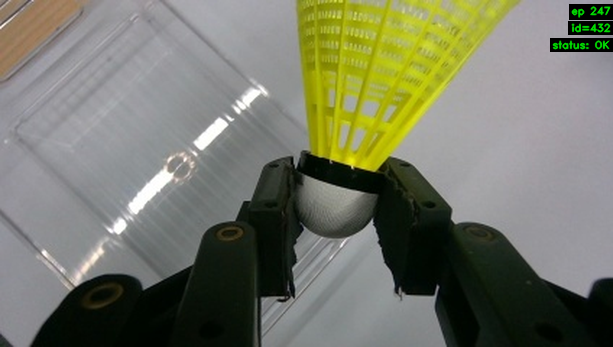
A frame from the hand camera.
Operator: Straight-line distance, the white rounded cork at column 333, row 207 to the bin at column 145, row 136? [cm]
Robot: 22.7 centimeters
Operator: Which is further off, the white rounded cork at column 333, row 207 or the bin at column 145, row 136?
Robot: The bin
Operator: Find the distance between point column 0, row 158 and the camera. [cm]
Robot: 25.5 centimeters
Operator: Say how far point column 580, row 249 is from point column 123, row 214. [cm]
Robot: 38.5 centimeters
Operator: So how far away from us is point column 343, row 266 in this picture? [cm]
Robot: 25.7 centimeters
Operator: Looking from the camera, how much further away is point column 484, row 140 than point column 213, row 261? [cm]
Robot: 21.0 centimeters
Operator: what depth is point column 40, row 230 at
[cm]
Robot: 25.1 centimeters
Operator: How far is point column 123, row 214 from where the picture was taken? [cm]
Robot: 25.4 centimeters
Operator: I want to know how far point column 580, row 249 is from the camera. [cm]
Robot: 26.7 centimeters
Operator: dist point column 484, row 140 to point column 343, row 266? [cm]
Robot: 16.5 centimeters
